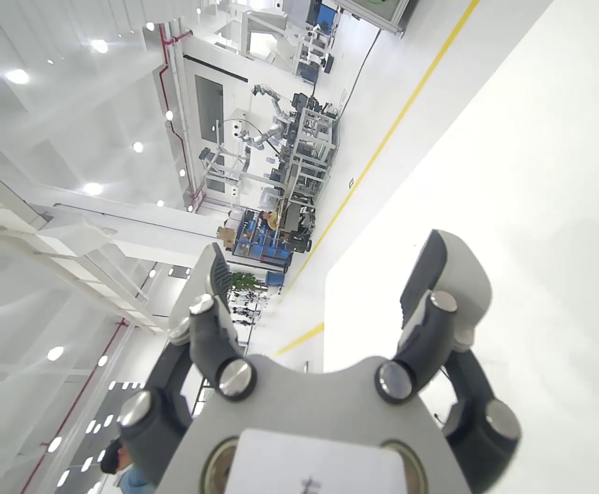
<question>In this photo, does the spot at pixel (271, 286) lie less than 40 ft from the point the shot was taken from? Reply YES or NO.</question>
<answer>YES</answer>
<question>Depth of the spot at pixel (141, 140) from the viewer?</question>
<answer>Approximately 16.2 ft</answer>
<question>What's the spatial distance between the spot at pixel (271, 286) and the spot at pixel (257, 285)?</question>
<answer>Approximately 1.5 ft</answer>
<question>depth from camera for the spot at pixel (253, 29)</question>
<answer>Approximately 16.1 ft</answer>
